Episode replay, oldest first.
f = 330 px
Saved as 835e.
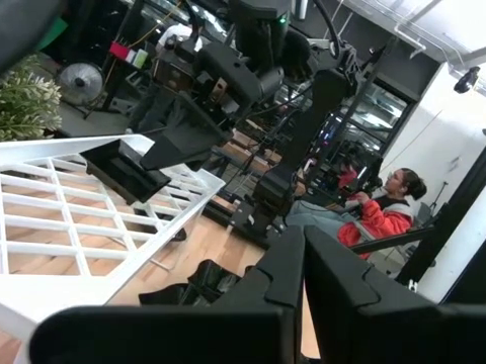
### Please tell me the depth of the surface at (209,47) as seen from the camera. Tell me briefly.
Around 30.3 cm.

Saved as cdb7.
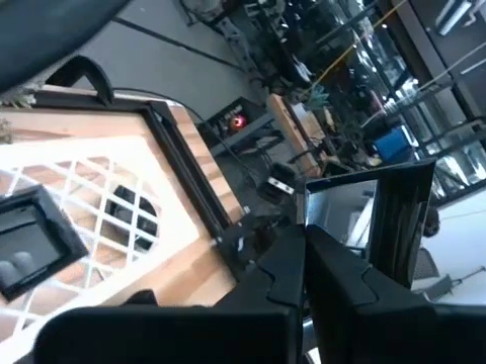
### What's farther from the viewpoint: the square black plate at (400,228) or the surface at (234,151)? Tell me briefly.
The surface at (234,151) is farther.

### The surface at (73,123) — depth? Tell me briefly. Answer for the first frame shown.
Around 350.7 cm.

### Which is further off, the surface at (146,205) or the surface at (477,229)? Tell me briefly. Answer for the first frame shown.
The surface at (477,229).

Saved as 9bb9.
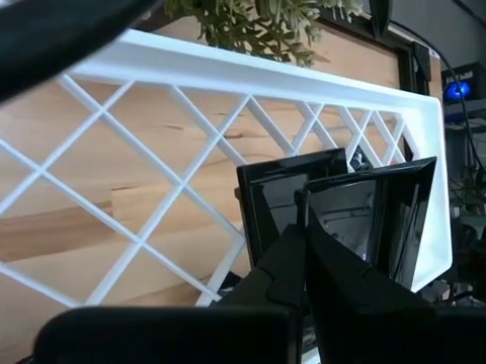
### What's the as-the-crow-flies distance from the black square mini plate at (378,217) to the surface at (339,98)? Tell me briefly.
About 8.0 cm.

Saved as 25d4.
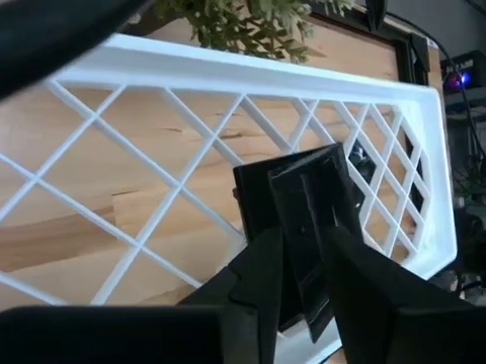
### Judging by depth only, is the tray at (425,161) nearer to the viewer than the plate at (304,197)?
No

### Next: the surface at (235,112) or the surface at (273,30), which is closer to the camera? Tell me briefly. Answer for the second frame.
Closer: the surface at (235,112)

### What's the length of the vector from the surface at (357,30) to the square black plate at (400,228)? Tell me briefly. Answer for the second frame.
Somewhere around 434.7 cm.

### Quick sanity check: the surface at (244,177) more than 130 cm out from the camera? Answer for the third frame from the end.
Yes

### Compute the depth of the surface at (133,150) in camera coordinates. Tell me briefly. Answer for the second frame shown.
Roughly 38.6 cm.

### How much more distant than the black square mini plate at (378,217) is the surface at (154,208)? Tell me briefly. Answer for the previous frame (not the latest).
Roughly 13.6 cm farther from the camera.

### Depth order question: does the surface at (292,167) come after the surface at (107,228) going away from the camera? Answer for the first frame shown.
Yes

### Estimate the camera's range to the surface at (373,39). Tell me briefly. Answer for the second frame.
About 378.1 cm from the camera.

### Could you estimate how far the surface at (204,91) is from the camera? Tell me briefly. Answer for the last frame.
13.0 cm.

